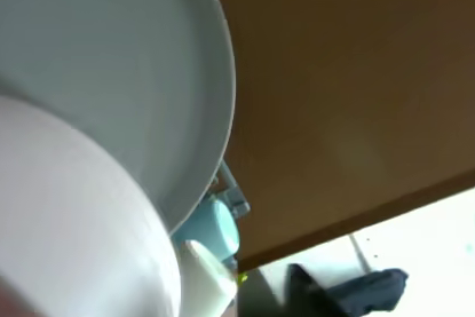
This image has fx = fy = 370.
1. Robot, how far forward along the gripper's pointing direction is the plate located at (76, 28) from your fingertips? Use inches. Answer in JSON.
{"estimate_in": 3.7}
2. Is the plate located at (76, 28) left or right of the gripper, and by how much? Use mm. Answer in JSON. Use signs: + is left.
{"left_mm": 60}
